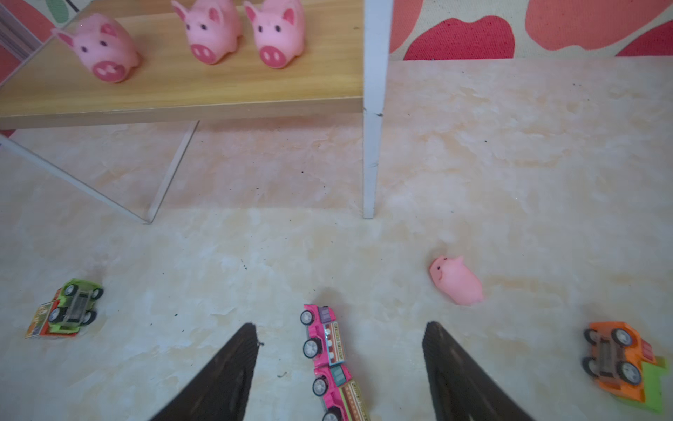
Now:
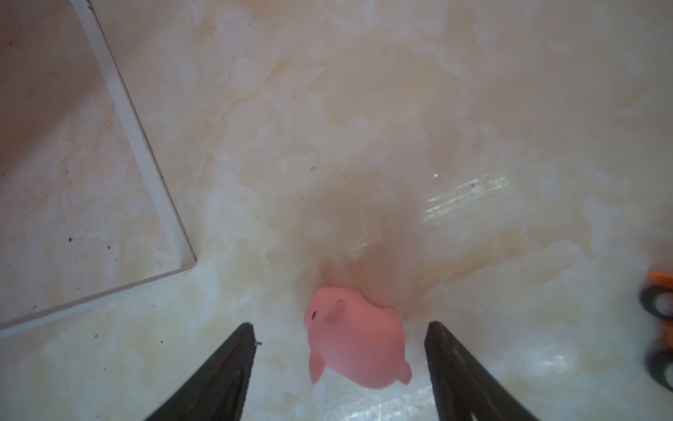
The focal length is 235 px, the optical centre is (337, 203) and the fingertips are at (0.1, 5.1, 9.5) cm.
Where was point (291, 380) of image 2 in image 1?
[402, 294]
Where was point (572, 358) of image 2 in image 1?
[550, 345]
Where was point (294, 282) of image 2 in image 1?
[424, 251]
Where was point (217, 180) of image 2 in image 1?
[401, 191]
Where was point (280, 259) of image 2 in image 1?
[420, 238]
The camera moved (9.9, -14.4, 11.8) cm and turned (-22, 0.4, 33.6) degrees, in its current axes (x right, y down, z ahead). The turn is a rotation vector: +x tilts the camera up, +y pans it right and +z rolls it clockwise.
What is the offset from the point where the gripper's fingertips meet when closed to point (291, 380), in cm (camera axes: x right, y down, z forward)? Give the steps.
Same point in image 1: (402, 294)
Lens distortion: small
Without the rotation = (402, 294) rotated by (22, -0.4, -33.6) degrees = (411, 157)
Disparity in y = 157 - 380 = -223 px
Pixels from centre = 157 - 203 = -46 px
Depth = (focal length * move down - pixels from centre * move ahead) / disparity = (235 * (-14.4) - (-46) * 11.8) / (-223) = (-3384 - (-542.8)) / (-223) = -2841.2 / (-223) = 12.7 cm
Right of the camera: about -2.5 cm
Down from the camera: about 9.0 cm
From the fingertips = (right, down, depth) - fingertips = (-2.5, 9.0, 12.7) - (0.1, 5.1, 9.5) = (-2.6, 3.9, 3.2) cm
Is that point where the fingertips would close? no
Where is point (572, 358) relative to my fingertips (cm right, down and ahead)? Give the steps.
Same point in image 1: (550, 345)
Lens distortion: small
Without the rotation = (550, 345) rotated by (22, -0.4, -33.6) degrees = (553, 118)
Disparity in y = 118 - 358 = -240 px
Pixels from centre = 118 - 203 = -85 px
Depth = (focal length * move down - pixels from centre * move ahead) / disparity = (235 * (-14.4) - (-85) * 11.8) / (-240) = (-3384 - (-1003)) / (-240) = -2381 / (-240) = 9.9 cm
Right of the camera: about 9.9 cm
Down from the camera: about 6.1 cm
From the fingertips = (right, down, depth) - fingertips = (9.9, 6.1, 9.9) - (0.1, 5.1, 9.5) = (9.8, 1.0, 0.4) cm
Is that point where the fingertips would close? no
